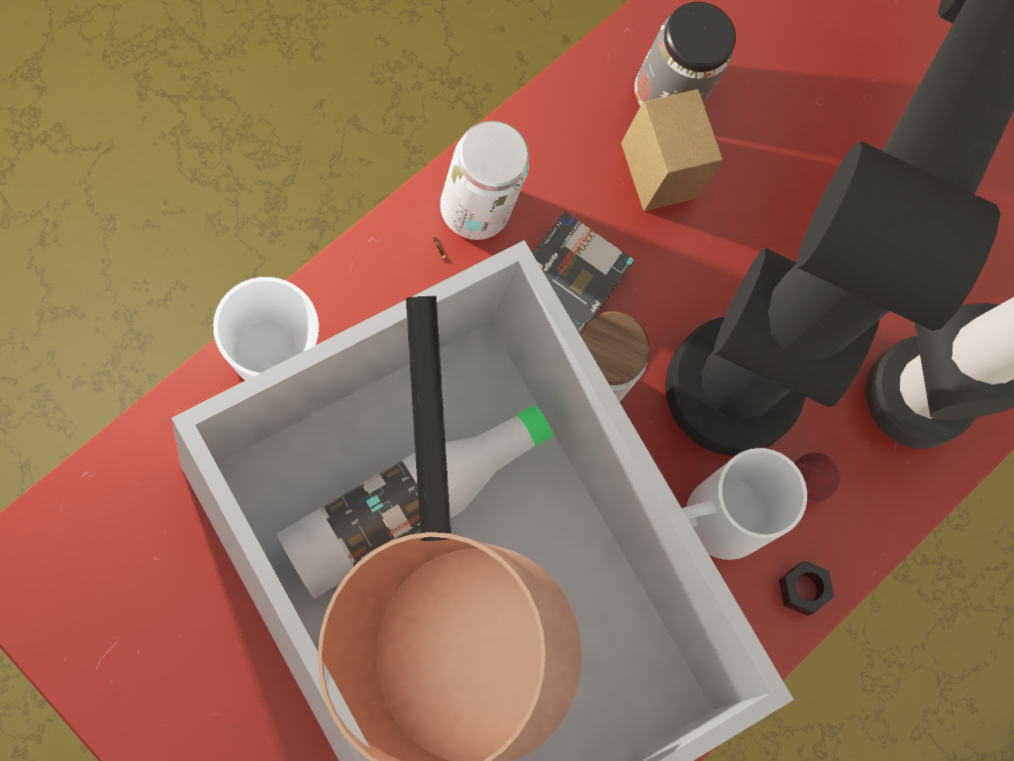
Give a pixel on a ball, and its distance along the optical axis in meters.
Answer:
(819, 476), 1.463 meters

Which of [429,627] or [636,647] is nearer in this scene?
[429,627]

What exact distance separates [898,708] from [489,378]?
3.396 feet

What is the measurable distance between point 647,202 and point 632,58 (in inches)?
5.76

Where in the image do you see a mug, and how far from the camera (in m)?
(751, 500), 1.489 m

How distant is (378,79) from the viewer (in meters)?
2.389

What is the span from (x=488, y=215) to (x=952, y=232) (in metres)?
0.477

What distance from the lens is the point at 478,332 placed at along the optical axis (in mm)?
1494

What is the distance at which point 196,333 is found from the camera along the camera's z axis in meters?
2.262

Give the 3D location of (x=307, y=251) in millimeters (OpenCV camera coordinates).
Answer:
(-265, -171, 2312)

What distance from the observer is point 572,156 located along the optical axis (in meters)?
1.551

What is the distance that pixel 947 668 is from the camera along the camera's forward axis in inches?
90.17

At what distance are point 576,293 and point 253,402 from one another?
1.060 ft

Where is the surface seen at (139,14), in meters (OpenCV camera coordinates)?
(-0.499, -0.496, 2.364)

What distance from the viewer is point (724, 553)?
145.3 cm

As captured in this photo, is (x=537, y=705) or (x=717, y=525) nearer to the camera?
(x=537, y=705)

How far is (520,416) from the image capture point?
140.5cm

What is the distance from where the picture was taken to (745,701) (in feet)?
4.405

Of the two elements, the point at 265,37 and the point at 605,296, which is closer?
the point at 605,296
